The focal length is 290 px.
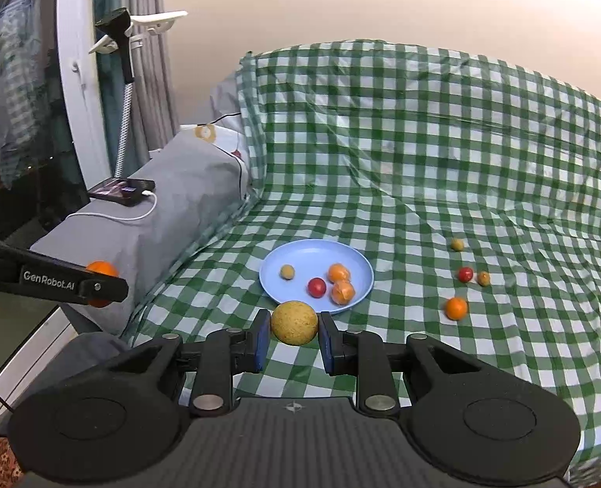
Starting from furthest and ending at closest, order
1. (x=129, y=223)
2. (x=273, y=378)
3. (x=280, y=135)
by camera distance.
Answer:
(x=280, y=135) > (x=129, y=223) > (x=273, y=378)

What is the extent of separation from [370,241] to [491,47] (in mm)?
743

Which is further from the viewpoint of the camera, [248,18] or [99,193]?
[248,18]

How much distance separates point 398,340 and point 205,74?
1097 mm

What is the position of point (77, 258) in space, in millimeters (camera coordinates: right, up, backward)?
(-334, -20, -344)

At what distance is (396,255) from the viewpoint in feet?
1.849

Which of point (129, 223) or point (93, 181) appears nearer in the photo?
point (129, 223)

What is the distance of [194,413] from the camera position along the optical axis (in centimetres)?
5.3

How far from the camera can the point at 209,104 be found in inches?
30.51

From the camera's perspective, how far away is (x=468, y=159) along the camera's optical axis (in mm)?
656

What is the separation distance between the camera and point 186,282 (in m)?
0.496

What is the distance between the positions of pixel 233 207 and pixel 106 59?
2.540 ft

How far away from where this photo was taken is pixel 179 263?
1.726 ft

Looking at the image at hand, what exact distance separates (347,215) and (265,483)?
67.8 cm

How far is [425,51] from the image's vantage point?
0.594m

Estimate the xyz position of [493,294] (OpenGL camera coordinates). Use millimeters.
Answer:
(363, -92, -454)

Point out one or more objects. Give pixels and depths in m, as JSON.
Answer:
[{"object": "round yellow-brown fruit", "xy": [294, 322], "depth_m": 0.132}]

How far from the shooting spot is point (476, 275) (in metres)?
0.498
